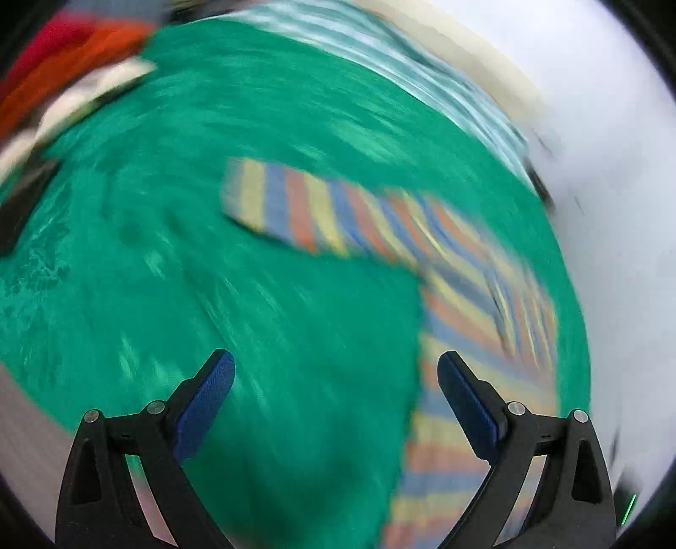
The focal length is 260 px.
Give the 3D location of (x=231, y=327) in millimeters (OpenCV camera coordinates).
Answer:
(-80, 38, 191)

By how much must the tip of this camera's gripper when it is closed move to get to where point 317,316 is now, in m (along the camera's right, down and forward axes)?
(-0.014, -0.003, 0.098)

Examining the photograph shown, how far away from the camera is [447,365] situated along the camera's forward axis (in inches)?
4.08

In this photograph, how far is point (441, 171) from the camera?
0.49 metres

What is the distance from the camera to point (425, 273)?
1.018 ft

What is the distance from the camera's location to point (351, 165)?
356 millimetres

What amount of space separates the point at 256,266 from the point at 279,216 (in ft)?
0.21

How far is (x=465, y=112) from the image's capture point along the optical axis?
0.99m

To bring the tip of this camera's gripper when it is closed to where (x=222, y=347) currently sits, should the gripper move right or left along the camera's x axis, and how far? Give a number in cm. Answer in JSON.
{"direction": "left", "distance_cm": 8.4}

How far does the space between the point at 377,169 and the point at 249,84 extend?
31.2cm

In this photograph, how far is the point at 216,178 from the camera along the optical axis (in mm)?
250

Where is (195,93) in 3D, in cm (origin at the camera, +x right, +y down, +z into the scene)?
(-23.7, -31.9, 31.3)

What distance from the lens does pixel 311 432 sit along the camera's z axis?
17.7cm

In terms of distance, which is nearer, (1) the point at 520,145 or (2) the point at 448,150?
(2) the point at 448,150

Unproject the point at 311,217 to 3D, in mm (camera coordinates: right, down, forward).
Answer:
(-25, -67, 275)

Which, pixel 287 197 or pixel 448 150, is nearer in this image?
pixel 287 197

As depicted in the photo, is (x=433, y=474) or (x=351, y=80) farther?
(x=351, y=80)

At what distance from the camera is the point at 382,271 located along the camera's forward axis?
0.28m

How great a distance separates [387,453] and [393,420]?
3.2cm

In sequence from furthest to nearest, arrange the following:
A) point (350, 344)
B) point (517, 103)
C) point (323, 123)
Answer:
1. point (517, 103)
2. point (323, 123)
3. point (350, 344)

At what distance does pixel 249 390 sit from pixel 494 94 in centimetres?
187.0

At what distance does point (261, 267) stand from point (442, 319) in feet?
0.69

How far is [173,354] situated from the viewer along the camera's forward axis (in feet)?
0.52

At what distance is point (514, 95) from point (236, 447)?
1.99 meters

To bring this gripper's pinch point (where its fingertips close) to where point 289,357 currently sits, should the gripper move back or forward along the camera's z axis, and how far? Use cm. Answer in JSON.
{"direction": "forward", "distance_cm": 7.0}

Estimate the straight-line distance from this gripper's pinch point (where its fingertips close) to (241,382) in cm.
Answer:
9.1

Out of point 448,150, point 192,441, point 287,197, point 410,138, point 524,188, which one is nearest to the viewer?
point 192,441
